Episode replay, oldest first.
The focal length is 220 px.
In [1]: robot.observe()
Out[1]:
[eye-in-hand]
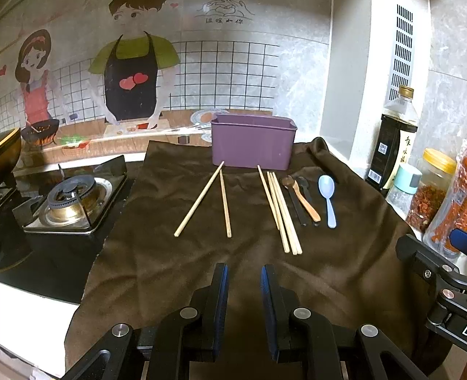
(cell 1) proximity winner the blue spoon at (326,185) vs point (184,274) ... point (184,274)
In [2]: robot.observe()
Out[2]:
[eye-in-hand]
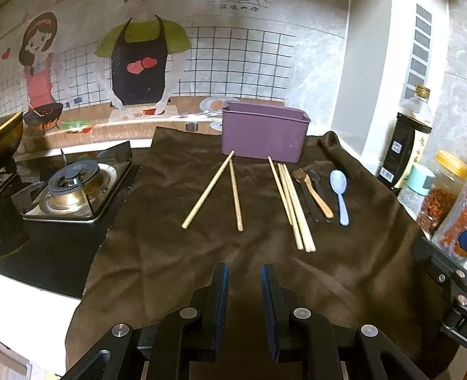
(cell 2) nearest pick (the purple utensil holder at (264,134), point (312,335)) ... point (312,335)
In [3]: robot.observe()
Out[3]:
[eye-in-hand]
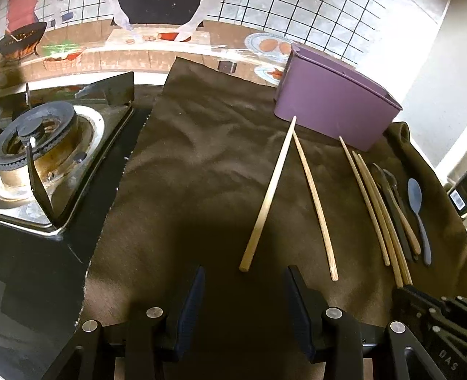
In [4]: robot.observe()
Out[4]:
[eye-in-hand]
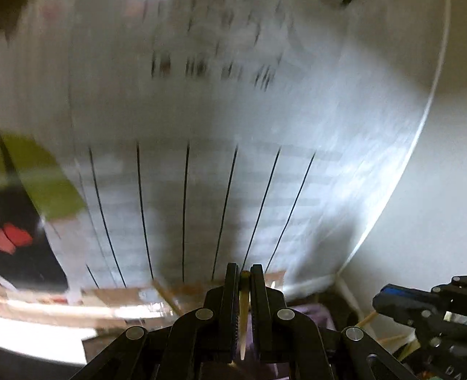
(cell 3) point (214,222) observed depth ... 17.3 cm
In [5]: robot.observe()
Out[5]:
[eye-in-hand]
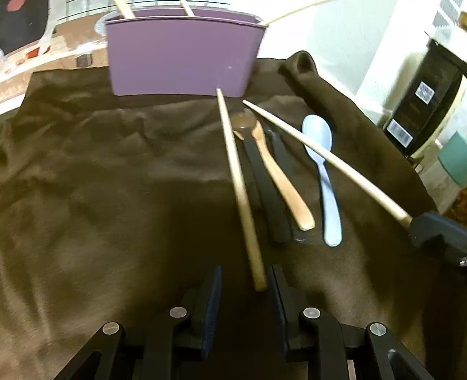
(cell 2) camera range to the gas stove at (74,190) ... 32.0 cm
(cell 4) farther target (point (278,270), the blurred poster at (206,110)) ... point (278,270)
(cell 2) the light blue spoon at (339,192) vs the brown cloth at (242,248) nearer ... the brown cloth
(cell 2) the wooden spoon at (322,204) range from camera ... 35.8 cm
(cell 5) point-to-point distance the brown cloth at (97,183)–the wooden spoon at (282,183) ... 14.7 cm
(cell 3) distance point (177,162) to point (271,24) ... 31.8 cm
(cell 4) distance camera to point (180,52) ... 13.1 cm
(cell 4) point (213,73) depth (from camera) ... 14.5 cm
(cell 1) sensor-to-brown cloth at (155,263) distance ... 26.5 cm
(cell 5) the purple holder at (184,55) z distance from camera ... 21.6 cm
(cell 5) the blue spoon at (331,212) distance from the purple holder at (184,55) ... 22.2 cm
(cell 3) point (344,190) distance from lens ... 24.2 cm
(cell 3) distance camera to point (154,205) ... 16.7 cm
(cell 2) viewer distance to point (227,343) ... 17.1 cm
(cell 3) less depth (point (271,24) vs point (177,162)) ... point (177,162)
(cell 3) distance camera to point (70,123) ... 17.9 cm
